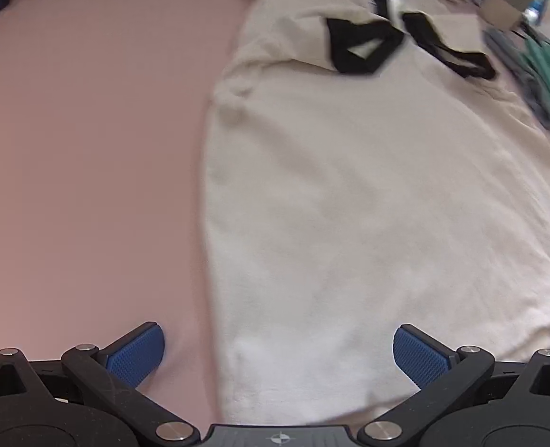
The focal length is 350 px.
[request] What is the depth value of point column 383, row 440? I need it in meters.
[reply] I'd say 0.053 m.
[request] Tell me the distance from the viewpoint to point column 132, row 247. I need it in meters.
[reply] Point column 132, row 247 sits about 0.160 m away.
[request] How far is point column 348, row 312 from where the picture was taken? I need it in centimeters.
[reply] The camera is 16.4 cm from point column 348, row 312.
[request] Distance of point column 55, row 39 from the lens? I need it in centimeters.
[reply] It's 21.8 cm away.
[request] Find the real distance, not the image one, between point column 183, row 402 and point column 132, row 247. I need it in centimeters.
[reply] Straight line: 7.5 cm.
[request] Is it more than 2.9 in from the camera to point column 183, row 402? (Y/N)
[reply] Y
